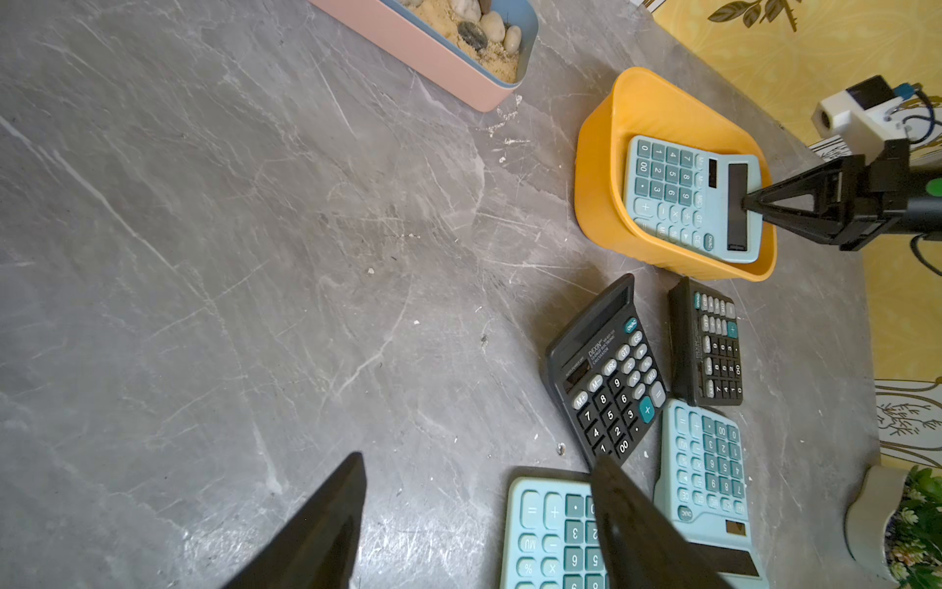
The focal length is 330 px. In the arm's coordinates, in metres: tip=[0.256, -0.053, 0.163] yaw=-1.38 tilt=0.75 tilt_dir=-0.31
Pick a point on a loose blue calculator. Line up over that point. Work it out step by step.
Loose blue calculator: at (550, 530)
Spot straight below the gripper: (384, 398)
Offset right in the picture ≈ 0.130 m
Offset up in the picture ≈ -0.099 m
Picture right, in the arm's axes = (cos(yaw), sin(yaw)) = (cos(-1.38), sin(-1.38)) = (0.190, -0.982)
Picture up, in the arm's axes = (-sin(yaw), cos(yaw)) = (0.982, 0.190)
Move = offset right × picture right + offset up × picture up = 0.130 × (0.190, -0.982) + (-0.099) × (0.982, 0.190) = (-0.073, -0.146) m
New position = tip + move = (0.256, -0.053) + (-0.073, -0.146) = (0.183, -0.199) m
Length of the move = √((-0.073)² + (-0.146)²) = 0.163 m
Lined up to begin with (within 0.02 m)? 0.163 ≥ 0.02, so no
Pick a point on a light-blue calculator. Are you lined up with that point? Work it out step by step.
Light-blue calculator: at (679, 193)
Spot straight below the gripper: (384, 398)
Offset right in the picture ≈ 0.308 m
Offset up in the picture ≈ 0.191 m
Picture right, in the arm's axes = (cos(yaw), sin(yaw)) = (cos(-1.38), sin(-1.38)) = (0.190, -0.982)
Picture up, in the arm's axes = (-sin(yaw), cos(yaw)) = (0.982, 0.190)
Move = offset right × picture right + offset up × picture up = 0.308 × (0.190, -0.982) + 0.191 × (0.982, 0.190) = (0.246, -0.266) m
New position = tip + move = (0.256, -0.053) + (0.246, -0.266) = (0.502, -0.319) m
Length of the move = √(0.246² + (-0.266)²) = 0.362 m
Lined up (within 0.02 m)? 0.362 ≥ 0.02, so no
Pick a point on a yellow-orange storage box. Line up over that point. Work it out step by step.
Yellow-orange storage box: at (597, 169)
Spot straight below the gripper: (384, 398)
Offset right in the picture ≈ 0.176 m
Offset up in the picture ≈ 0.183 m
Picture right, in the arm's axes = (cos(yaw), sin(yaw)) = (cos(-1.38), sin(-1.38)) = (0.190, -0.982)
Picture up, in the arm's axes = (-sin(yaw), cos(yaw)) = (0.982, 0.190)
Move = offset right × picture right + offset up × picture up = 0.176 × (0.190, -0.982) + 0.183 × (0.982, 0.190) = (0.213, -0.138) m
New position = tip + move = (0.256, -0.053) + (0.213, -0.138) = (0.469, -0.191) m
Length of the move = √(0.213² + (-0.138)²) = 0.254 m
Lined up to begin with (within 0.02 m)? 0.254 ≥ 0.02, so no
